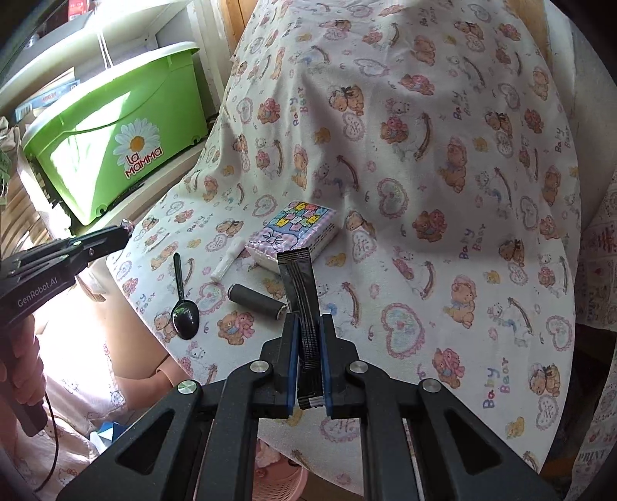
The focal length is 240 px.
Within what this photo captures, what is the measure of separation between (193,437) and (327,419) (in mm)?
98

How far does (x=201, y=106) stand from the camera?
452mm

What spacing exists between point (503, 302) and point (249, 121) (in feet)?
1.071

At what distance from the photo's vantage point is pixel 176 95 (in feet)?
1.235

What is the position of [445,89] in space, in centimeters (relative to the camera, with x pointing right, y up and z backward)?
(12.4, 15.3, -14.5)

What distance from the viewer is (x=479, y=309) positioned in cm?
14.8

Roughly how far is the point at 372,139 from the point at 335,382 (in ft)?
0.620

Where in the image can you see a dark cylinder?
(257, 306)

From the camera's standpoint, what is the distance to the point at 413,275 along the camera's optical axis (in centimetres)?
18.0

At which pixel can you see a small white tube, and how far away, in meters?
(228, 262), 0.220 meters

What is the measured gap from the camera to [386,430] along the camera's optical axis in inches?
1.86

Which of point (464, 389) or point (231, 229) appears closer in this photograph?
point (464, 389)

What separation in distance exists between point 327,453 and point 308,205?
0.201 metres

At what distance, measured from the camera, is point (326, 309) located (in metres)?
0.176

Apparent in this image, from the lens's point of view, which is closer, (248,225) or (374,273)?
(374,273)

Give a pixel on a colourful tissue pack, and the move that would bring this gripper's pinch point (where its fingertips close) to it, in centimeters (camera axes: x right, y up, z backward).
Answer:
(295, 235), offset (-1.1, 5.6, -6.2)

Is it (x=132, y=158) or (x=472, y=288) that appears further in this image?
(x=132, y=158)

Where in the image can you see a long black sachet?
[303, 293]

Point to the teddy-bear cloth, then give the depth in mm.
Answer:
[444,231], 183 mm

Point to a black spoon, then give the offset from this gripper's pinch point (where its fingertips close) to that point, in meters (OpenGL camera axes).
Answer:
(185,312), offset (-0.108, -0.010, -0.054)

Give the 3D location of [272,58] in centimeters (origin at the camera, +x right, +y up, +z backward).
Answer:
(-4.4, 24.2, -20.6)

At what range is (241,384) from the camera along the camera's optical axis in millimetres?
66

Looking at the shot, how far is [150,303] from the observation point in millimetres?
204
